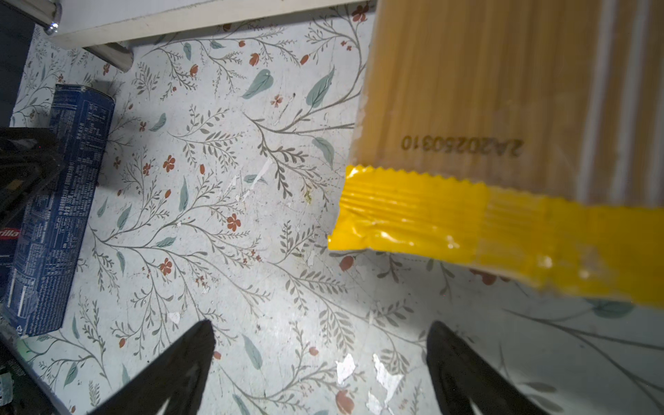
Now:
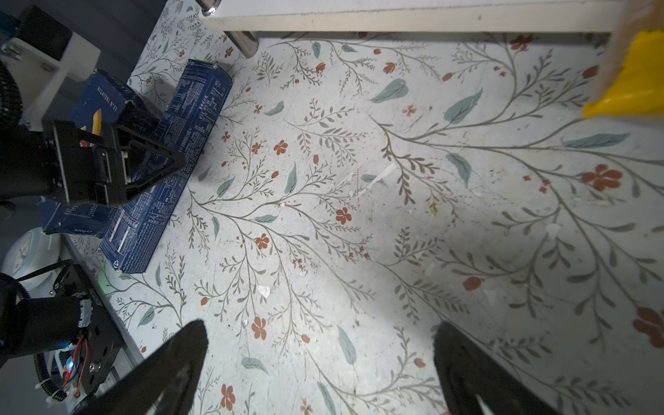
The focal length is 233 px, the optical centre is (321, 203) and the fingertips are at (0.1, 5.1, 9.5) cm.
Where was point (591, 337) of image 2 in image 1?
[441, 289]
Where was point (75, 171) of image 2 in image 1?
out of view
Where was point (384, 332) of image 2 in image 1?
[281, 330]
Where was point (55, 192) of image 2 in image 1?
out of view
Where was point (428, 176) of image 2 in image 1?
[299, 165]
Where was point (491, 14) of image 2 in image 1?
out of view
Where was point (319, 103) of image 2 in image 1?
[197, 109]
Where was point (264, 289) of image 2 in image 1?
[175, 315]
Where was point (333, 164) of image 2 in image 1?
[218, 170]
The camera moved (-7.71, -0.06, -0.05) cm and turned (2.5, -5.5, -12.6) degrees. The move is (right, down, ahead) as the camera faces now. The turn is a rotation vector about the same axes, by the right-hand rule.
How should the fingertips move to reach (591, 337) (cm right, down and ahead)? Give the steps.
In image 1: (441, 289)
Lens distortion: small
With the camera's turn undone = (441, 289) rotated by (-2.5, 5.5, 12.6) degrees = (448, 334)
Shift in x = 448 - 591 = -143 px
Pixels from centre = 448 - 321 = 127 px
Depth = (focal length · move right - pixels from centre · move ahead) / shift = (233 · (-7.71) - 127 · (-0.05)) / (-143) = (-1796.43 - (-6.35)) / (-143) = -1790.08 / (-143) = 12.5 cm
Right of the camera ≈ 14.6 cm
Down from the camera ≈ 6.7 cm
Offset = (right, down, depth) - fingertips = (14.6, 6.7, 12.5) - (0.1, 5.1, 9.5) = (14.5, 1.6, 3.0) cm
Would the fingertips close on that exact spot? no
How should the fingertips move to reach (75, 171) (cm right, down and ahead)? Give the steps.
In image 1: out of view, so can't triangulate
Depth ≈ 18.3 cm
Right of the camera = (x - centre x) · depth / focal length = (75 - 321) · 18.3 / 233 = -19.3 cm
Down from the camera = (y - centre y) · depth / focal length = (171 - 203) · 18.3 / 233 = -2.5 cm
Offset = (right, down, depth) - fingertips = (-19.3, -2.5, 18.3) - (0.1, 5.1, 9.5) = (-19.4, -7.6, 8.8) cm
Would the fingertips close on that exact spot? no
